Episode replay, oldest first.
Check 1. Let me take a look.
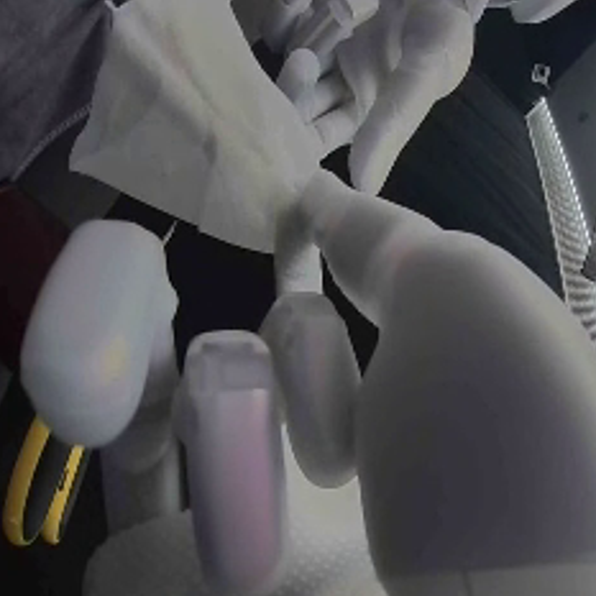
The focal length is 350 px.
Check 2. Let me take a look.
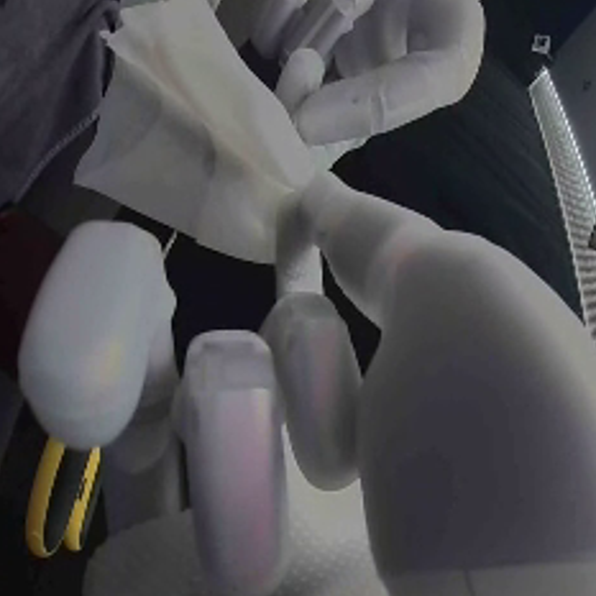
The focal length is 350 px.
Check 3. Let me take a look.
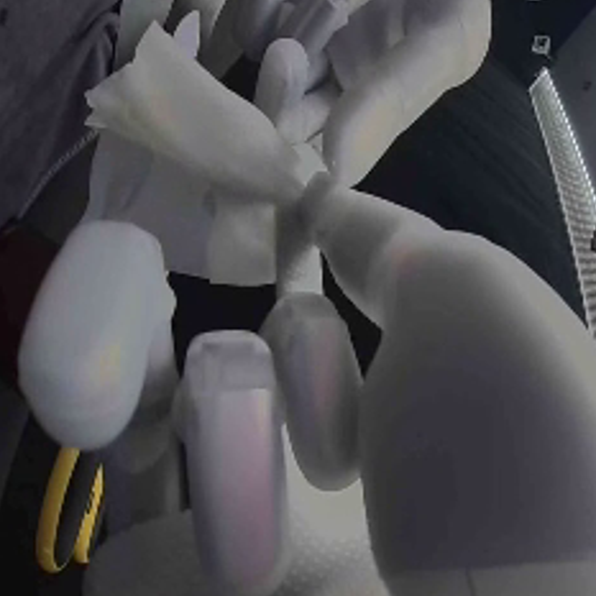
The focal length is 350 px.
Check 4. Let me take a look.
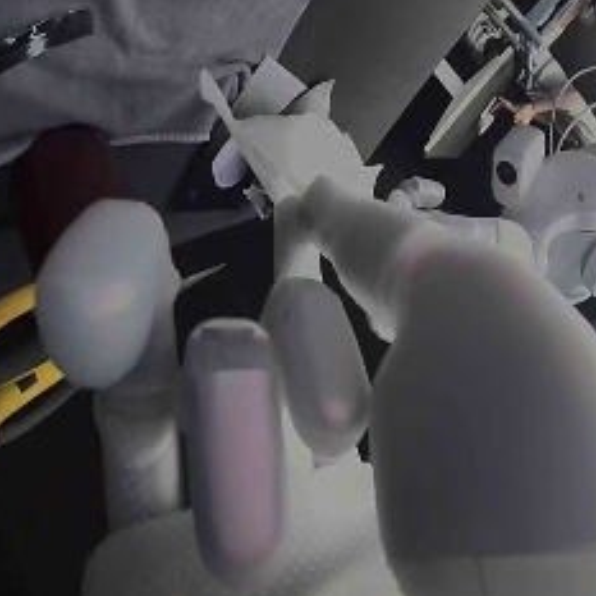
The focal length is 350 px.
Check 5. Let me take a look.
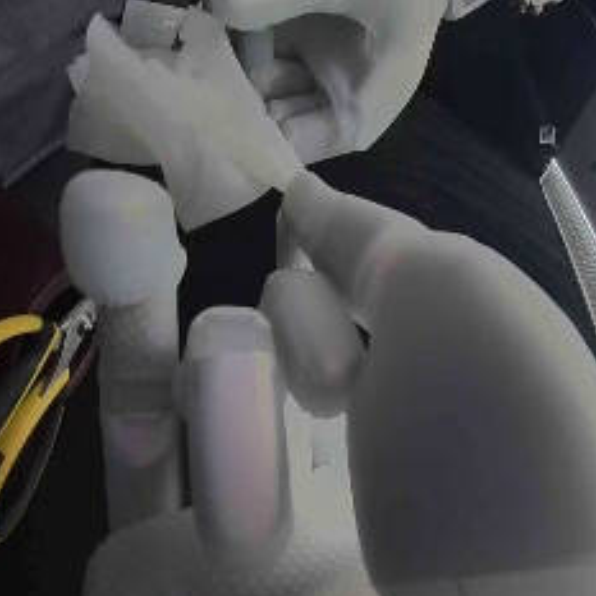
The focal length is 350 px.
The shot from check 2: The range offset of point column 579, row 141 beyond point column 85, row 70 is 1.13 m.
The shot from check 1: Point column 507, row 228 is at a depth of 1.29 m.
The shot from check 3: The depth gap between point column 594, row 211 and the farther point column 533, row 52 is 0.50 m.
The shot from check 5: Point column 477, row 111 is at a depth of 1.93 m.
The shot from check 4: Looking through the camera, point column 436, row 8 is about 0.42 m away.
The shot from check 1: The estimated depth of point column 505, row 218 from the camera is 1.30 m.
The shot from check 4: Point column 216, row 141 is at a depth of 0.34 m.
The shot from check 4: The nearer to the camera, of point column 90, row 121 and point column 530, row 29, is point column 90, row 121.
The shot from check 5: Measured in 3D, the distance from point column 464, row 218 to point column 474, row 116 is 1.03 m.
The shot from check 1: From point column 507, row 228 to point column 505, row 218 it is 0.04 m.
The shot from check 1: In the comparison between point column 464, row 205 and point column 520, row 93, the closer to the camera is point column 464, row 205.
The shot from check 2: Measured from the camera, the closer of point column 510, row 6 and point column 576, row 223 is point column 576, row 223.
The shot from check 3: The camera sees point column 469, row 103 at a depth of 1.42 m.
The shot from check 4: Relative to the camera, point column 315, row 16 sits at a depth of 0.31 m.
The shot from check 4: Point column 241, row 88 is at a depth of 0.30 m.
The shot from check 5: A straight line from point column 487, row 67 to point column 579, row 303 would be 1.36 m long.
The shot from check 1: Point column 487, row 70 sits 1.84 m from the camera.
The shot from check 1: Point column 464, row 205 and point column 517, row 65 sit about 1.31 m from each other.
